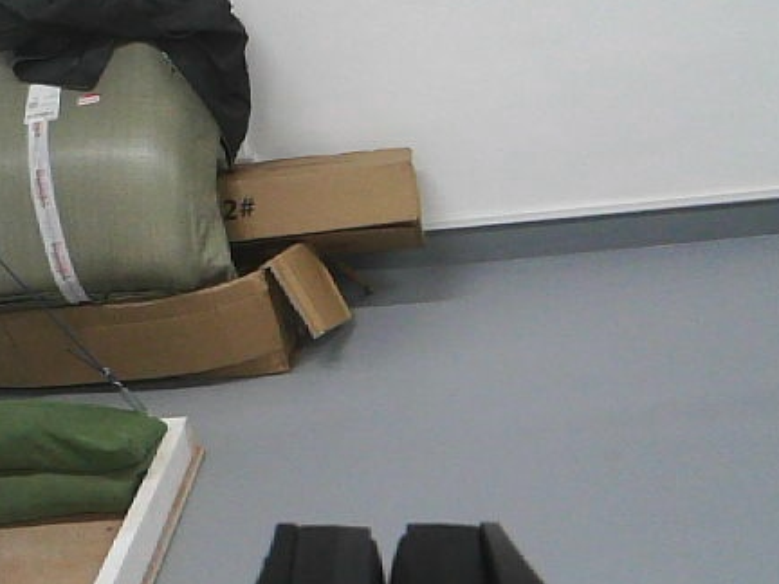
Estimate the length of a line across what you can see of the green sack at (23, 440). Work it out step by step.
Actual size ≈ 13.0 cm
Endpoints: (22, 401), (25, 471)
Size in the image = sqrt((25 - 22)^2 + (471 - 401)^2) = 70 px
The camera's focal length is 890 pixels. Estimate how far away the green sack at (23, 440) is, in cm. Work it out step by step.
Depth = focal length * actual size / size in the image = 890 * 13.0 / 70 = 165.3 cm
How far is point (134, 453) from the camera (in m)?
1.564
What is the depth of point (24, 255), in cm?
187.5
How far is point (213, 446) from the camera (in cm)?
183.1
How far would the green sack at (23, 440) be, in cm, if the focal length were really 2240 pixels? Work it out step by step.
Depth = focal length * actual size / size in the image = 2240 * 13.0 / 70 = 416.0 cm
